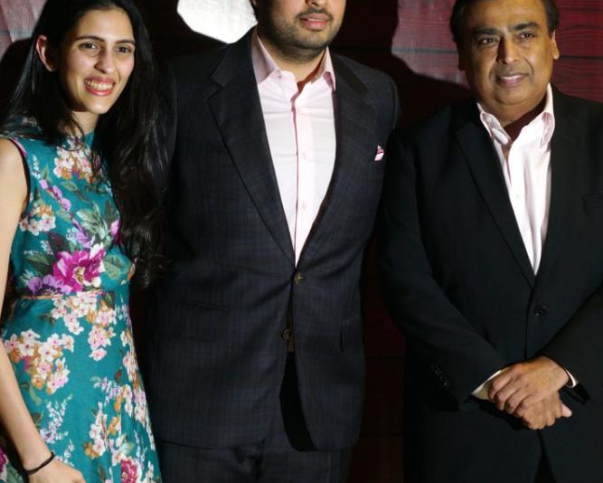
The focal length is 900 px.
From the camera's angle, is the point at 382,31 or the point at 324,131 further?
the point at 382,31

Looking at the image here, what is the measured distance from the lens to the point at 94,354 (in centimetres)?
158

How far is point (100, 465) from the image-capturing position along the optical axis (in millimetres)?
1576

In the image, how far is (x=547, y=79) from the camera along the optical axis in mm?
1814

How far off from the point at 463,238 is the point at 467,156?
17 cm

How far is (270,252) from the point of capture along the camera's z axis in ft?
5.84

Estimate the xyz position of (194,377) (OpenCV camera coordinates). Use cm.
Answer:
(-21, 27, 181)

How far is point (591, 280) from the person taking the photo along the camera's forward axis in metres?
1.76

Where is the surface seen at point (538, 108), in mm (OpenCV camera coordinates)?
(485, -273, 1845)

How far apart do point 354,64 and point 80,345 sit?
35.8 inches

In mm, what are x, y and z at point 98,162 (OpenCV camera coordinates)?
(-377, -147, 1669)

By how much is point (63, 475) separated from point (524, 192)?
1014 mm

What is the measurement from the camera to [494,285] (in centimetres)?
174

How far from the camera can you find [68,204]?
156 centimetres

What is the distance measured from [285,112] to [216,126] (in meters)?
0.15

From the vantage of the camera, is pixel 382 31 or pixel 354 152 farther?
pixel 382 31

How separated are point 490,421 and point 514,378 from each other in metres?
0.12

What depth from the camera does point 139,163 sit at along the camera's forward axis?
1.72 m

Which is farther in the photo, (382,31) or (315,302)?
(382,31)

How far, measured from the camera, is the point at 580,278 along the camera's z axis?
5.74 feet

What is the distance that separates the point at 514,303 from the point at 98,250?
788mm
